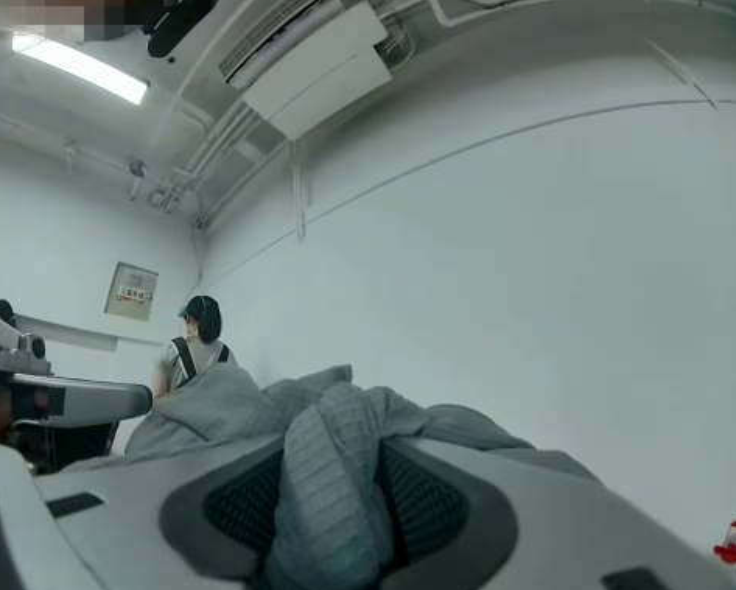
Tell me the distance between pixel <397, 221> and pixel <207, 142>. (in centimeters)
196cm

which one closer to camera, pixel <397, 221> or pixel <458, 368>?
pixel <458, 368>

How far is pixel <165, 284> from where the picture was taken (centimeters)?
206cm

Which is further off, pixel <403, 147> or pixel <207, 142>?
pixel <207, 142>

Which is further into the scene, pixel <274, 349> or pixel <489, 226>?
pixel <274, 349>

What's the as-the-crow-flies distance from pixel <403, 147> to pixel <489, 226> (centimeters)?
77cm

